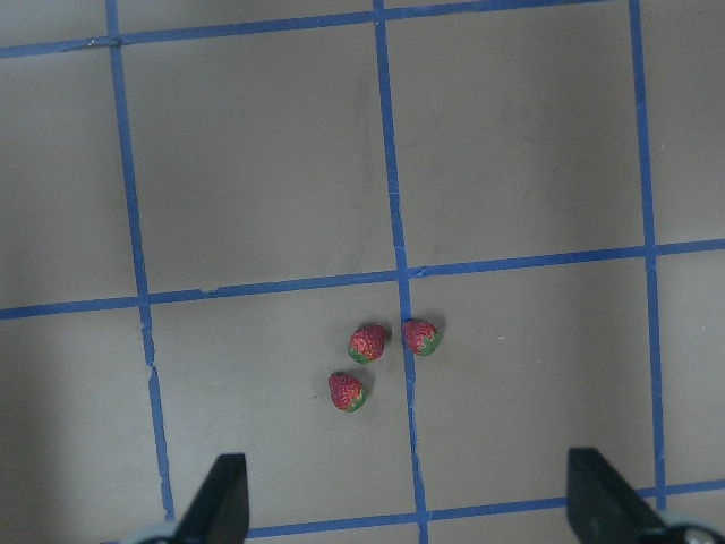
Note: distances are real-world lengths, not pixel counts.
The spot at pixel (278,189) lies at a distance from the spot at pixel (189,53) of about 0.148 m.
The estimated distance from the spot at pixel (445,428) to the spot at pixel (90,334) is 0.350 m.
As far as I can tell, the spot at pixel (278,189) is 0.491 m from the camera.
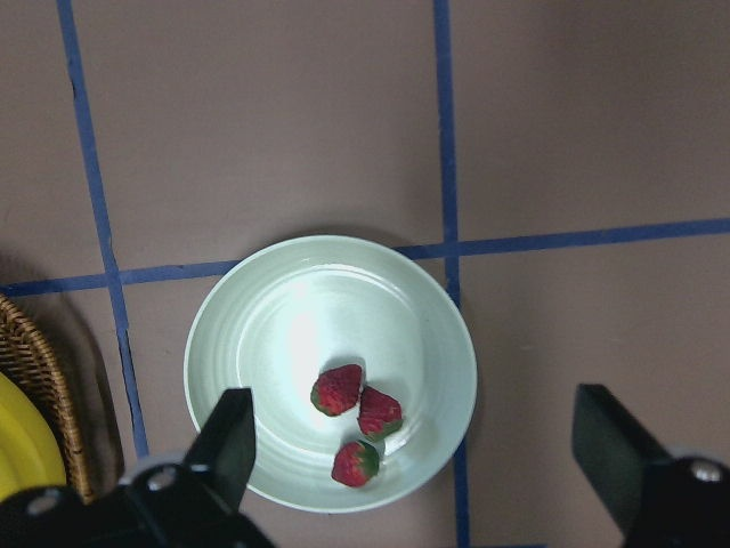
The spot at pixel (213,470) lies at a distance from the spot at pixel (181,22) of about 0.312 m.
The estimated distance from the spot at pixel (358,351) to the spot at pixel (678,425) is 0.233 m.
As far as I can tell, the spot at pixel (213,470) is 0.110 m from the camera.
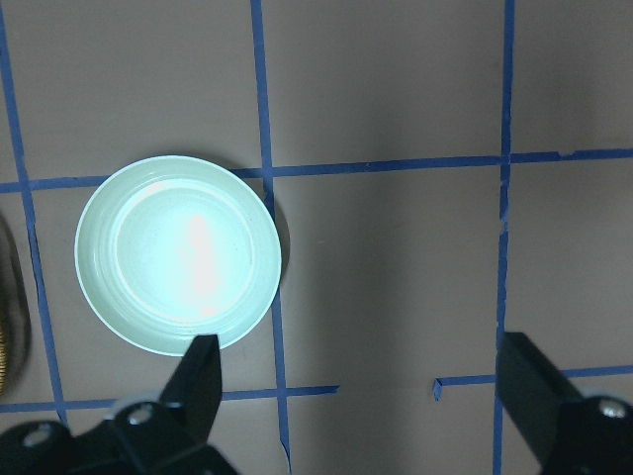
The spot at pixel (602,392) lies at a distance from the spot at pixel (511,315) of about 0.145 m.
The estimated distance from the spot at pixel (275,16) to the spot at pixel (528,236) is 0.331 m.
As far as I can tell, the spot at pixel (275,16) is 0.428 m from the camera.
